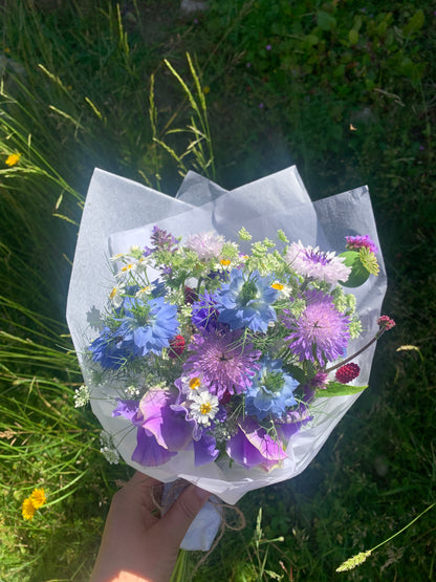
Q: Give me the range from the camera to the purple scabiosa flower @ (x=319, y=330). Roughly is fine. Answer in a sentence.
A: The purple scabiosa flower @ (x=319, y=330) lies at roughly 49 centimeters from the camera.
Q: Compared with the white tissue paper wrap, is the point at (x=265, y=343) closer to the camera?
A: yes
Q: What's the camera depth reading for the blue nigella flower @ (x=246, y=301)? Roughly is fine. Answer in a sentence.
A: The z-distance from the camera to the blue nigella flower @ (x=246, y=301) is 47 centimeters.
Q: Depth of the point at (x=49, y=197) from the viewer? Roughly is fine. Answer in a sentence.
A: The distance between the lens and the point at (x=49, y=197) is 85 centimeters.
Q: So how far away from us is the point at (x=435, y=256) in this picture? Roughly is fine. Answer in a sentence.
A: Measured from the camera, the point at (x=435, y=256) is 87 centimeters away.
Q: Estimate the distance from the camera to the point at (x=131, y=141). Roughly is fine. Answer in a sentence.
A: In camera coordinates, the point at (x=131, y=141) has a depth of 87 centimeters.
